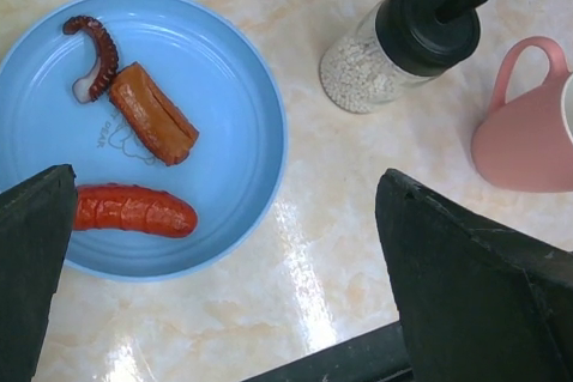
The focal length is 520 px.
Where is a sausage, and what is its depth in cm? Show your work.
Pixel: (128, 207)
Opposite edges: (135, 230), (139, 186)
Span in the image = √((139 − 135)² + (230 − 186)²) = 44 px
Real span ≈ 2.7 cm
Distance = focal length × real span / span in the image = 520 × 2.7 / 44 = 31.9 cm
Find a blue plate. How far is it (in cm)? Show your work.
Pixel: (44, 132)
Opposite edges: (35, 26), (243, 238)
Span in the image = √((243 − 35)² + (238 − 26)²) = 297 px
Real span ≈ 19.7 cm
Distance = focal length × real span / span in the image = 520 × 19.7 / 297 = 34.5 cm
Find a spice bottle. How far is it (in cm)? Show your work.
Pixel: (415, 36)
Opposite edges: (383, 0), (432, 78)
Span in the image = √((432 − 383)² + (78 − 0)²) = 92 px
Real span ≈ 5.9 cm
Distance = focal length × real span / span in the image = 520 × 5.9 / 92 = 33.3 cm
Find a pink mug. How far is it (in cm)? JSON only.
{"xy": [566, 139], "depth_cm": 33.2}
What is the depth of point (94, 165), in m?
0.35
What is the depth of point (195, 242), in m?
0.34
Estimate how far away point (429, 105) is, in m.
0.43
